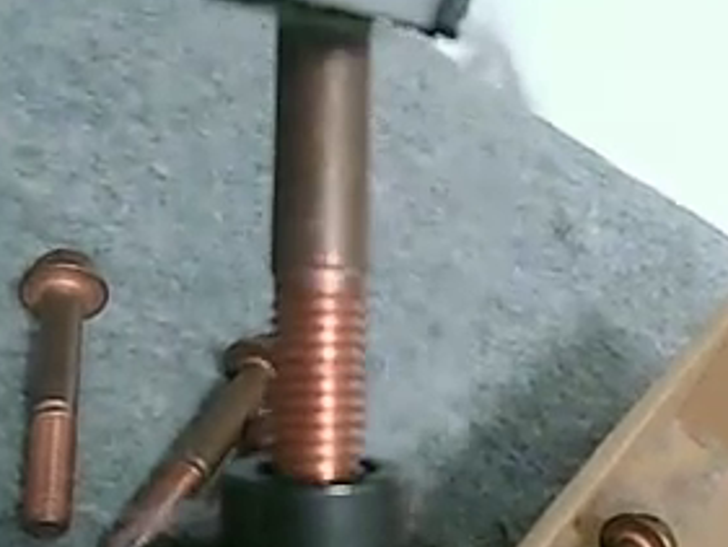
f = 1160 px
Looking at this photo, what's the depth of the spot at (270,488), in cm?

11.0 centimeters

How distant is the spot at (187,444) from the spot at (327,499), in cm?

16.1 centimeters

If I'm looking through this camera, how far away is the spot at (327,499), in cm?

10.9 centimeters

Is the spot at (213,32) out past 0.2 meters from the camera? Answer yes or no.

yes

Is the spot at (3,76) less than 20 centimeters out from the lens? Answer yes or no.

no

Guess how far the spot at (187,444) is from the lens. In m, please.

0.265 meters

